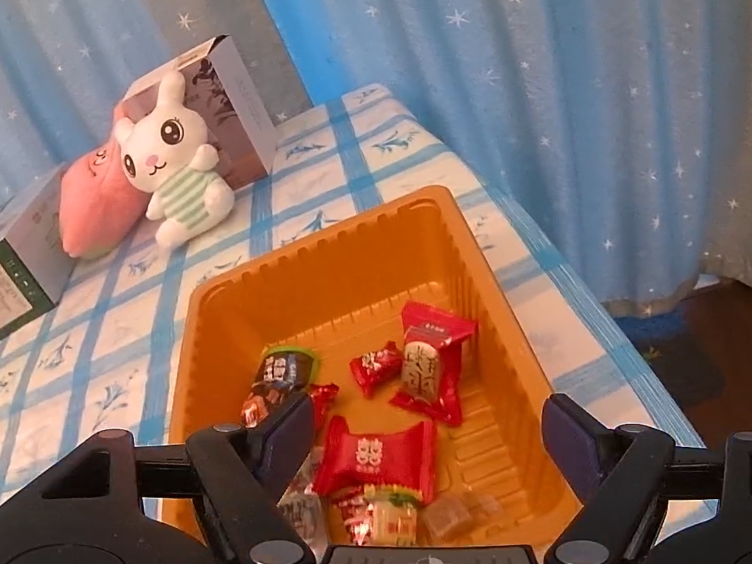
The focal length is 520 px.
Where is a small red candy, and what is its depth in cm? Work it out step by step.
Position in the image: (373, 459)
Endpoints: (322, 456), (434, 462)
Size in pixels = √((434 - 322)² + (462 - 456)²) = 112 px
Physical size ≈ 6.4 cm
Depth = focal length · physical size / size in pixels = 520 · 6.4 / 112 = 29.7 cm
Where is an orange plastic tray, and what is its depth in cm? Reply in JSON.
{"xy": [331, 291], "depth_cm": 40.2}
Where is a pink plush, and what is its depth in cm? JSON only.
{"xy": [99, 207], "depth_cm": 61.1}
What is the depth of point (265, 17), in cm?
72.0
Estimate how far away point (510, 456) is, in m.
0.281
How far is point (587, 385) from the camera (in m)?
0.299
